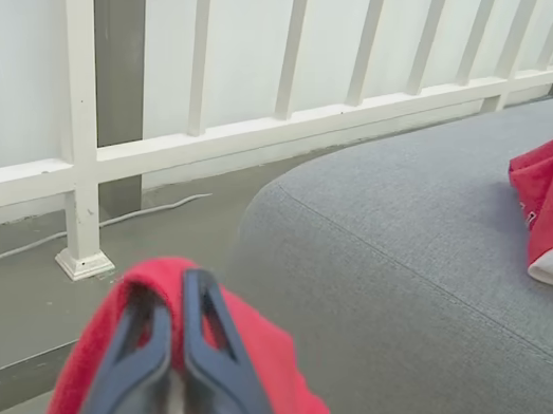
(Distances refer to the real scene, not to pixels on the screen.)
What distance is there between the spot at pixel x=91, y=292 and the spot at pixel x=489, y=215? Around 50.1 cm.
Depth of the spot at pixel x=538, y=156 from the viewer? Around 49.6 cm.
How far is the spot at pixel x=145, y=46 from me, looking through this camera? Around 90.2 cm.
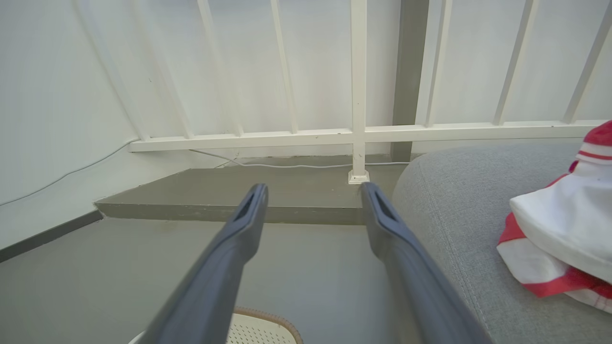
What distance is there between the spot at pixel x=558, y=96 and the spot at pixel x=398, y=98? Around 47.5 cm.
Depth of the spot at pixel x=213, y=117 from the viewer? Around 100.6 cm.
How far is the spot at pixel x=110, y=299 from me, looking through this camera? Around 61.1 cm.
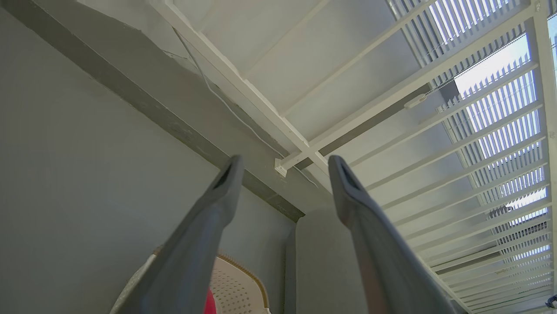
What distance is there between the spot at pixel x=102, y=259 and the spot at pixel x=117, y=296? Around 7.6 cm.
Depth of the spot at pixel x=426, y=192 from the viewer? Around 101.8 cm.
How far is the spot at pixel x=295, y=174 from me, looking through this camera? Around 104.6 cm.
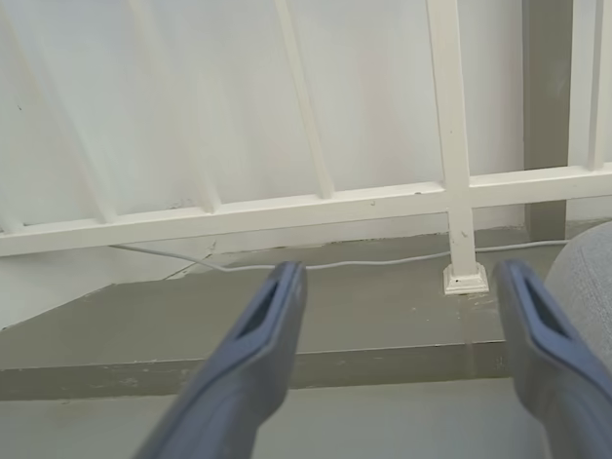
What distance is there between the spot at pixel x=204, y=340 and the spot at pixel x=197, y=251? Around 29.6 cm.
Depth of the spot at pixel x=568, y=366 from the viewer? Around 7.1 cm.
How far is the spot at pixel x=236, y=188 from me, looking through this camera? Around 104.2 cm.
